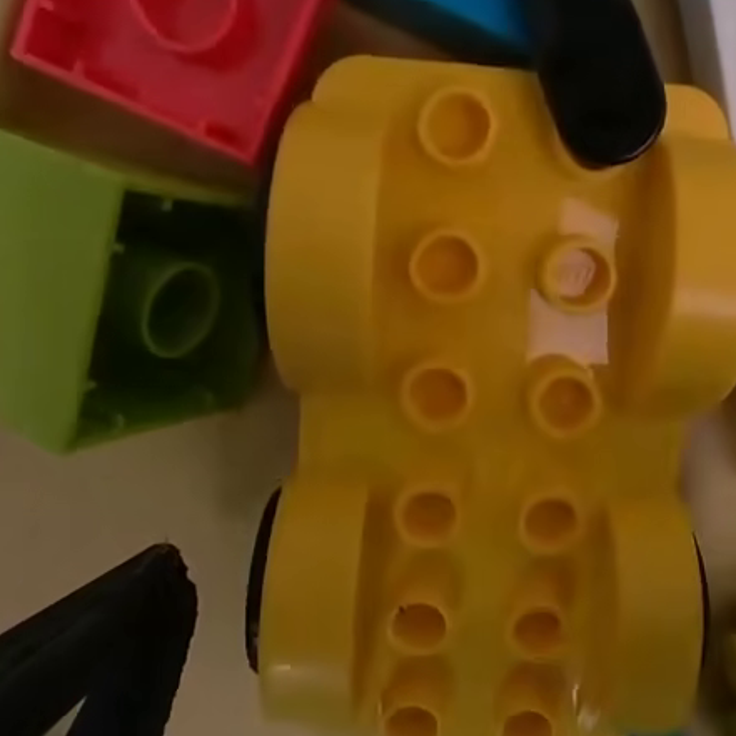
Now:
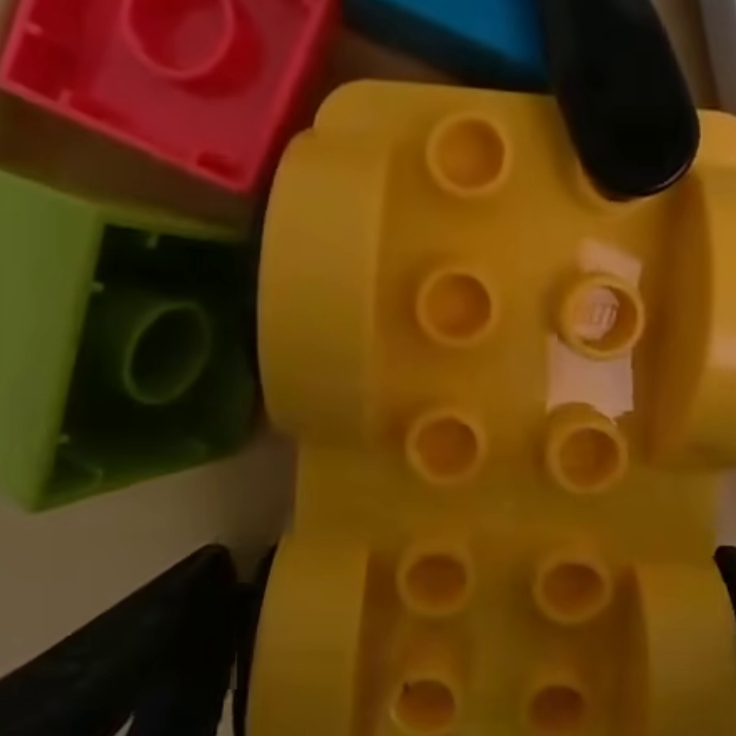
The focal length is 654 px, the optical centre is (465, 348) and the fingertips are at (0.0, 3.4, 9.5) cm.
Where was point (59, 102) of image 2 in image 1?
[73, 73]
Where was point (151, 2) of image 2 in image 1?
out of view
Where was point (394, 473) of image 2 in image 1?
[390, 419]
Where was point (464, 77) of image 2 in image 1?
[454, 51]
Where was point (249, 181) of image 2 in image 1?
[254, 149]
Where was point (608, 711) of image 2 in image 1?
[583, 633]
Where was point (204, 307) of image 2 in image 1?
[213, 268]
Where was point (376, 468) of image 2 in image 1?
[373, 414]
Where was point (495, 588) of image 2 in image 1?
[483, 523]
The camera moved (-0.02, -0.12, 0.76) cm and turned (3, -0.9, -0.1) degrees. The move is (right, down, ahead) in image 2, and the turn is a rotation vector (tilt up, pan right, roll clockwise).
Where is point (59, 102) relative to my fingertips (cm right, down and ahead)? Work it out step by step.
Match in image 1: (73, 73)
Lens distortion: small
Corrected for the turn = (73, 73) rotated by (-3, 0.9, 0.1) degrees = (95, 114)
Shift in x = 95 - 59 = 36 px
Pixels from centre = 95 - 465 = -370 px
Depth = (focal length × move right - pixels from centre × move ahead) / shift = (654 × (-0.02) - (-370) × 0.76) / 36 = (-13.08 - (-281.2)) / 36 = 268.12 / 36 = 7.4 cm
Right of the camera = (x - centre x) × depth / focal length = (59 - 465) × 7.4 / 654 = -4.6 cm
Down from the camera = (y - centre y) × depth / focal length = (102 - 348) × 7.4 / 654 = -2.8 cm
Offset = (right, down, depth) - fingertips = (-4.6, -2.8, 7.4) - (0.0, 3.4, 9.5) = (-4.6, -6.2, -2.1) cm
Between the fingers? no
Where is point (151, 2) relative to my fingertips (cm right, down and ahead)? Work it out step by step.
Match in image 1: out of view, so can't triangulate
Depth ≈ 7.9 cm
Right of the camera = (x - centre x) × depth / focal length = (151 - 465) × 7.9 / 654 = -3.8 cm
Down from the camera = (y - centre y) × depth / focal length = (2 - 348) × 7.9 / 654 = -4.2 cm
Offset = (right, down, depth) - fingertips = (-3.8, -4.2, 7.9) - (0.0, 3.4, 9.5) = (-3.8, -7.6, -1.6) cm
Between the fingers? no
